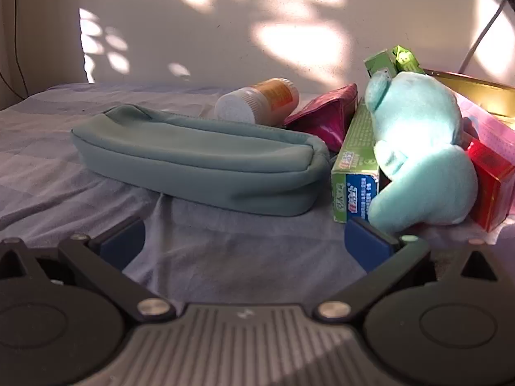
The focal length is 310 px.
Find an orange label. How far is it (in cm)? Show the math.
Position in the image: (277, 93)
Edges: (264, 81), (285, 105)
Apparent span = sqrt((285 - 264)^2 + (105 - 81)^2) = 32 px
True span: about 3.4 cm
Distance from the camera = focal length * true span / apparent span = 310 * 3.4 / 32 = 32.9 cm
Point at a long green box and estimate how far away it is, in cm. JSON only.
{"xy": [358, 151], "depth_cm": 20.4}
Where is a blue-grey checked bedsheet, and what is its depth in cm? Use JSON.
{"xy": [24, 172], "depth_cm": 24.4}
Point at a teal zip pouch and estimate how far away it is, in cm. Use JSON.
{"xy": [201, 159], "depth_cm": 20.6}
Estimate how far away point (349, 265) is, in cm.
16.1
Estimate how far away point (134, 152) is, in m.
0.220
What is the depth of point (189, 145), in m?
0.251
